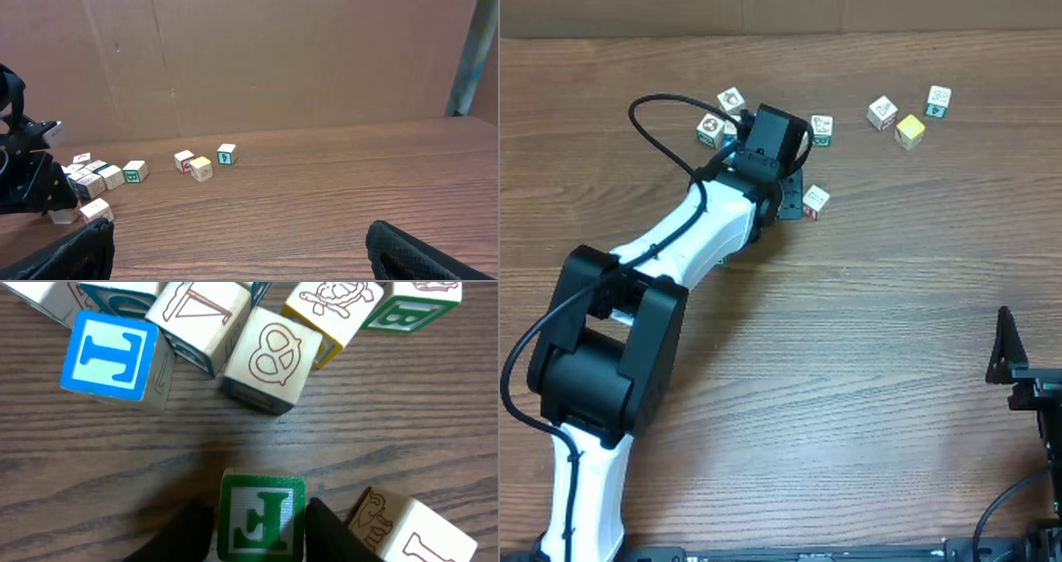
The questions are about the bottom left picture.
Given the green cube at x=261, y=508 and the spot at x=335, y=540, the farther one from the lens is the green cube at x=261, y=508.
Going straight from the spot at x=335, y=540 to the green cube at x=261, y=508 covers 2.8 centimetres.
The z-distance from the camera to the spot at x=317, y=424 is 12.4 centimetres.
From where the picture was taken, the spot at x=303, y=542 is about 8.3 centimetres away.
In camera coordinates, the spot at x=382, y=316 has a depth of 11.6 centimetres.
